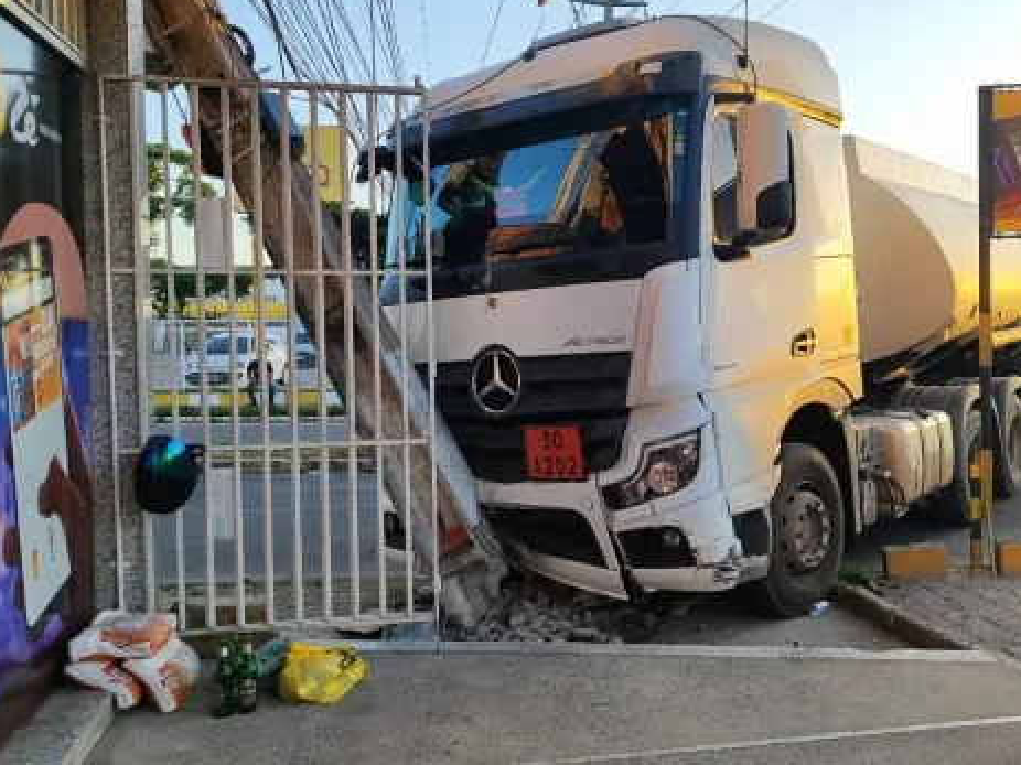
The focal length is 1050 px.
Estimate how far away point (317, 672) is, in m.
4.598
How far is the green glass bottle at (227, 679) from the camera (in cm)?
439.5
